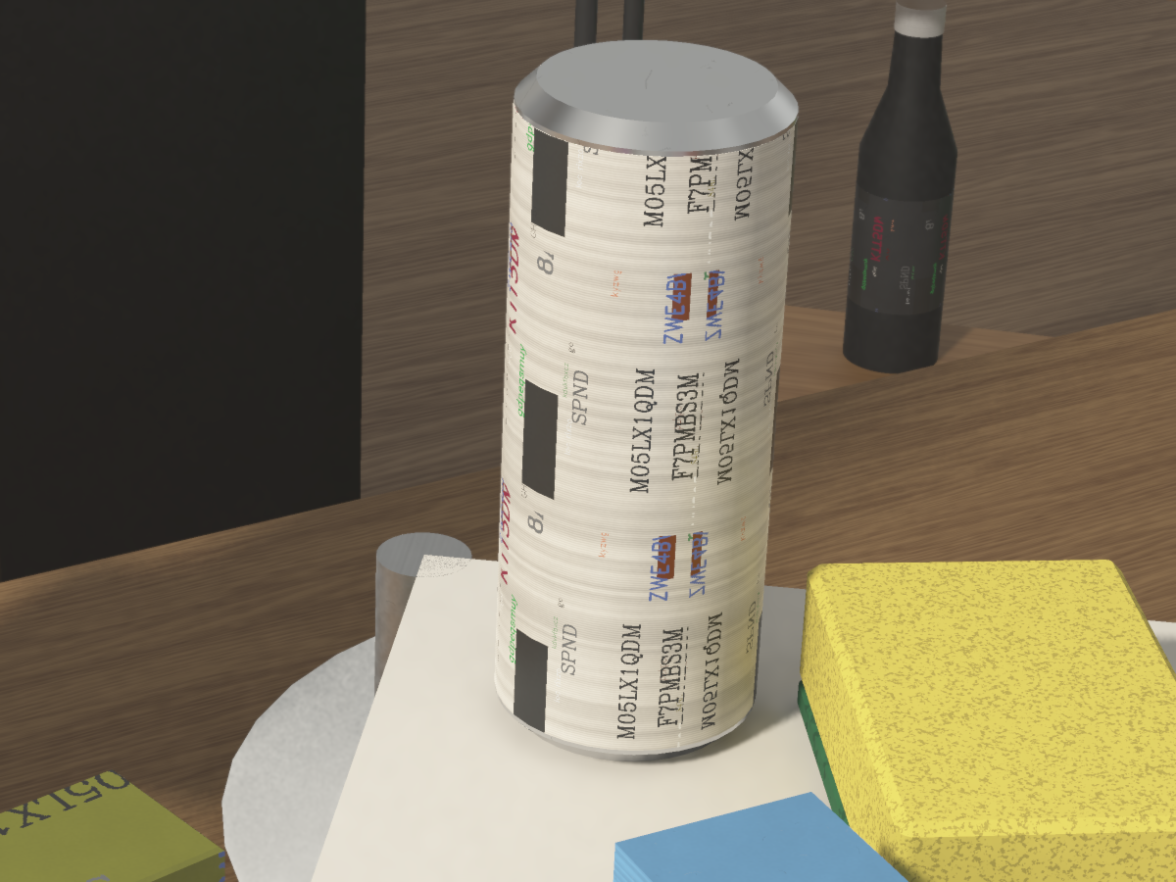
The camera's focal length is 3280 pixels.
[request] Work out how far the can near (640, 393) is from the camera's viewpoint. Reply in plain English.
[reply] It's about 0.608 m away.
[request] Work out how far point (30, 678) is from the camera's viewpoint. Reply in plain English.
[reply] It's about 1.053 m away.
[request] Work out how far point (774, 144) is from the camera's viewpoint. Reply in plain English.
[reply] It's about 0.598 m away.
